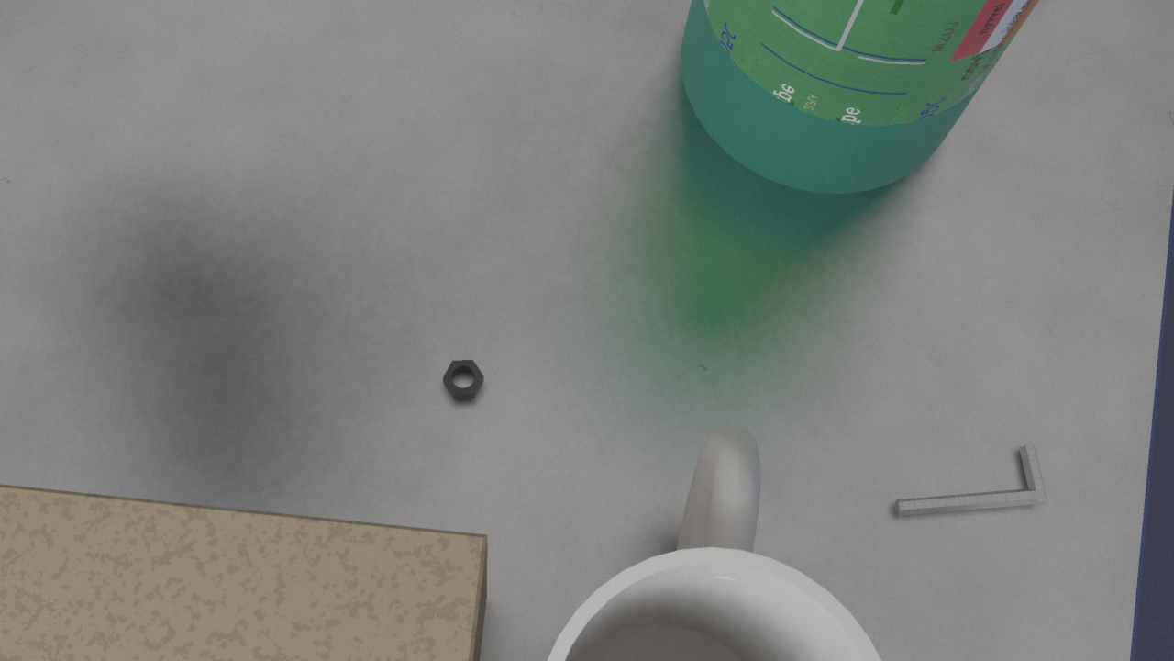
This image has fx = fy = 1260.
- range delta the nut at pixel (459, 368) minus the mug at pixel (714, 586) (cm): 7.8
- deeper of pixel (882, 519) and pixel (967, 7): pixel (882, 519)
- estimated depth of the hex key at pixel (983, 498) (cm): 34.2
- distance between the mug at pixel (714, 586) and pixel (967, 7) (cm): 14.4
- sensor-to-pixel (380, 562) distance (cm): 24.9
